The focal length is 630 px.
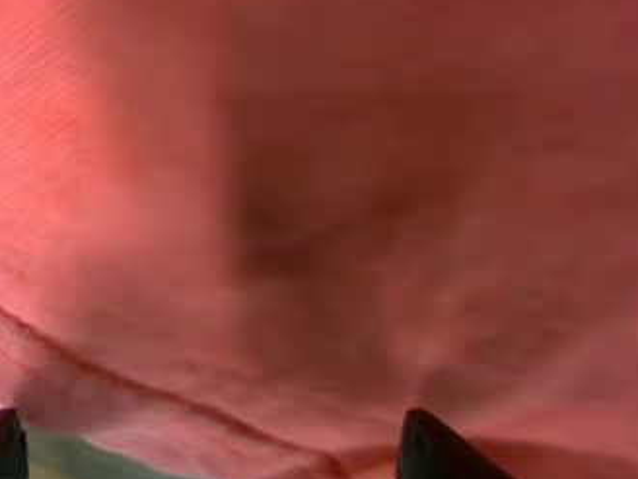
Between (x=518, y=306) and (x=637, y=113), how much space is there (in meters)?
0.033

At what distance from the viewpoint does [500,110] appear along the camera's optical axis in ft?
0.240

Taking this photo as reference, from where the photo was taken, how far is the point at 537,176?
0.080m

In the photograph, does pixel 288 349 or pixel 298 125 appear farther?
pixel 288 349

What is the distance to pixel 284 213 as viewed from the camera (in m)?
0.080

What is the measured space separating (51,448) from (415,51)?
3.92 inches

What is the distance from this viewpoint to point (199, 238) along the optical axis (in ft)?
0.270

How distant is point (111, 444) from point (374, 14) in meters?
0.093

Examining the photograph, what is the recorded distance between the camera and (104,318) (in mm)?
91

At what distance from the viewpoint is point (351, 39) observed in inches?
2.56

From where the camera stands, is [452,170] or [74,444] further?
[74,444]

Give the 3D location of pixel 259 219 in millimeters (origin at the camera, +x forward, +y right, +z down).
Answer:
(81, -8, -3)

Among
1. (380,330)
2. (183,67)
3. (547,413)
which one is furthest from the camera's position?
(547,413)

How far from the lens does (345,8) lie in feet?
0.206

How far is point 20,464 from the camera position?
0.295 ft

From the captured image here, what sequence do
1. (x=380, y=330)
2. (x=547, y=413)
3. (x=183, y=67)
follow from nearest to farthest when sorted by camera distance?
(x=183, y=67) → (x=380, y=330) → (x=547, y=413)

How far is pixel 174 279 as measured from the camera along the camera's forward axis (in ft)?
0.286

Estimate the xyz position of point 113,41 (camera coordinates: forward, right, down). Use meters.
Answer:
(0.062, -0.021, -0.020)

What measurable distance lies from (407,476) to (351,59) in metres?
0.062

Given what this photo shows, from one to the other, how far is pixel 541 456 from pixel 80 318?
0.091m

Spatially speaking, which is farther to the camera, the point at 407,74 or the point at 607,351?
the point at 607,351

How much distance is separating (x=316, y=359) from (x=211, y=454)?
0.036 m

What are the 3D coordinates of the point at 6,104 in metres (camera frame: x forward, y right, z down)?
(0.065, -0.034, -0.015)
